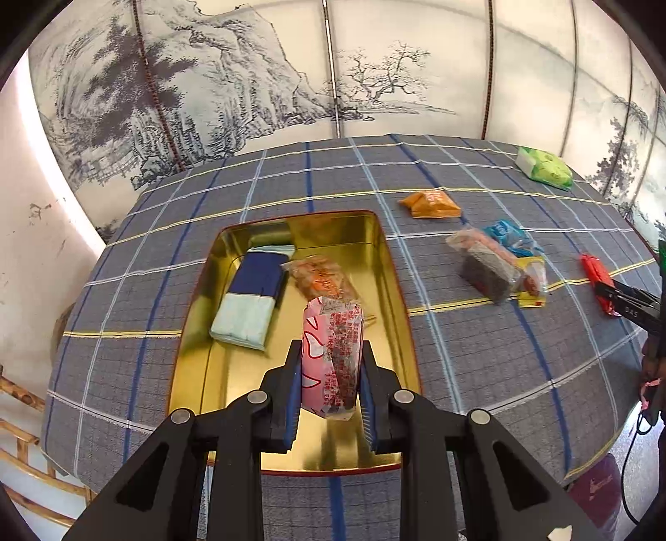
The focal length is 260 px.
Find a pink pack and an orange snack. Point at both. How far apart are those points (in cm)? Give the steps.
Pink pack: at (331, 322), depth: about 9.8 cm
Orange snack: at (428, 203), depth: about 30.4 cm
Gap across the image: about 17.3 cm
Depth gap = 30.4 - 9.8 = 20.6 cm
Total distance = sqrt(gap across the image^2 + depth gap^2) = sqrt(17.3^2 + 20.6^2) = 26.9 cm
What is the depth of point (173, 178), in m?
0.543
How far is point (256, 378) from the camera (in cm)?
20.7
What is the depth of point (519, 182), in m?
0.398
